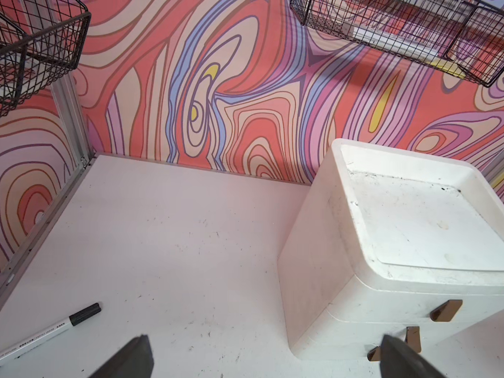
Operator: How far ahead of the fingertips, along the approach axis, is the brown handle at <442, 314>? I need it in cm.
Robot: Around 14.8 centimeters.
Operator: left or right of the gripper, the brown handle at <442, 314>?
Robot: Right.
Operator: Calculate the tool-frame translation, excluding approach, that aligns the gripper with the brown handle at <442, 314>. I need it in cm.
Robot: 21.5 centimeters right and 14.7 centimeters down.
